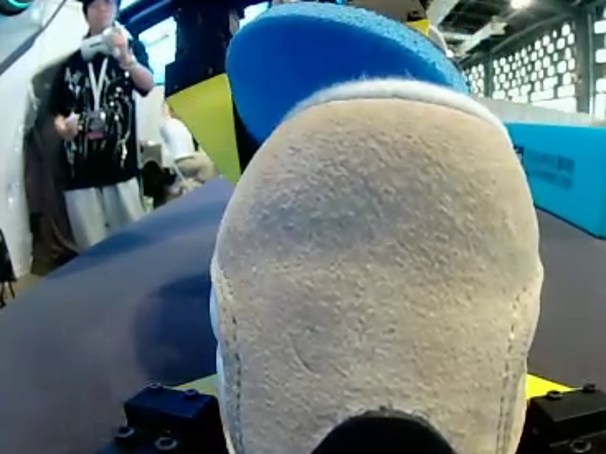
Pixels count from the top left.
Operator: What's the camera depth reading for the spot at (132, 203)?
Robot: About 149.3 centimetres
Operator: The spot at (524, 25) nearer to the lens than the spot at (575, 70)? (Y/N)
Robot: N
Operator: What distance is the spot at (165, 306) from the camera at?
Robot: About 24.1 centimetres
